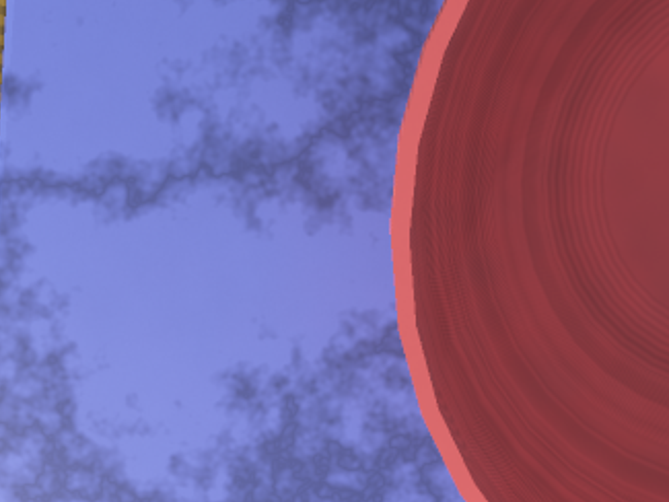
the spot at pixel x=324, y=128 distance to camera	242 mm
line length the spot at pixel x=7, y=73 to the spot at pixel x=324, y=128	69 mm
the spot at pixel x=507, y=23 camera range	216 mm
estimated 3D distance, the spot at pixel x=507, y=23 to the spot at pixel x=330, y=299	73 mm
the spot at pixel x=7, y=73 depth	235 mm
measured depth of the spot at pixel x=330, y=299	251 mm
